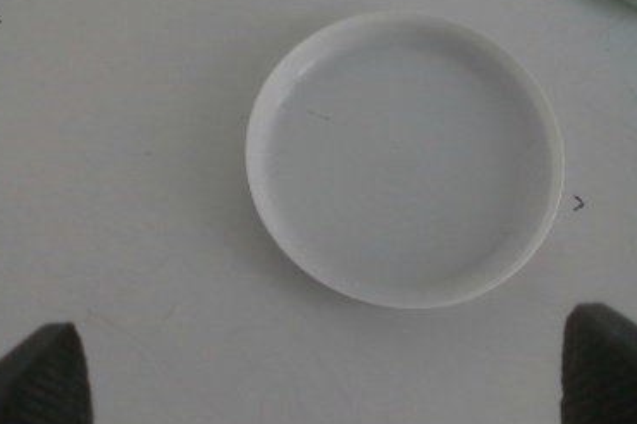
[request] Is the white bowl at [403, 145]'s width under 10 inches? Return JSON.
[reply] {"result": true}
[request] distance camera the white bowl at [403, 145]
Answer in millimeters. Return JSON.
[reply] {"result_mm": 488}
